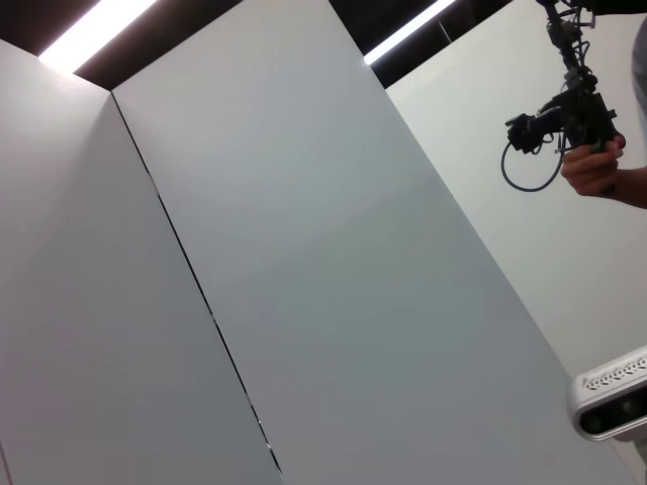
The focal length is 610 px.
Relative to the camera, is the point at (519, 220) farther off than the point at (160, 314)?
yep

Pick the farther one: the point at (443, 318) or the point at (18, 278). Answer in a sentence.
Of the point at (443, 318) and the point at (18, 278), the one sitting further away is the point at (443, 318).

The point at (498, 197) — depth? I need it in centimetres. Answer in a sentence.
The camera is separated from the point at (498, 197) by 241.9 cm.

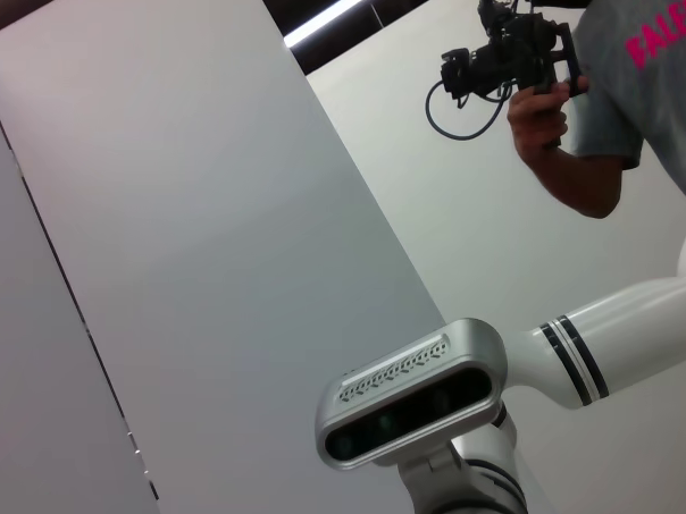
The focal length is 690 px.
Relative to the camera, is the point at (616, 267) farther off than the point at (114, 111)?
yep

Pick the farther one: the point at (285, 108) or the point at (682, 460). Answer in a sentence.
Of the point at (285, 108) and the point at (682, 460), the one sitting further away is the point at (682, 460).

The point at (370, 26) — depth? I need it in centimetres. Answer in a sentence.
The camera is separated from the point at (370, 26) by 399.5 cm.

